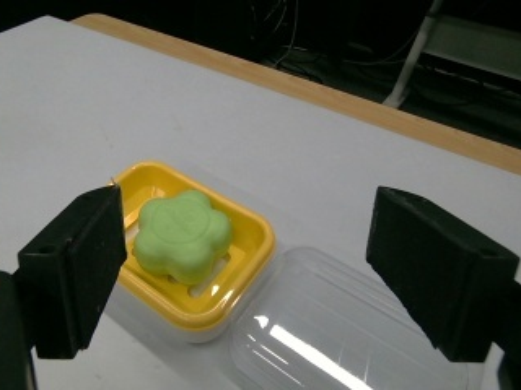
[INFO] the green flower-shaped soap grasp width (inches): 2.4
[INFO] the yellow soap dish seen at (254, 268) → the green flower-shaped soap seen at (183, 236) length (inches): 1.9
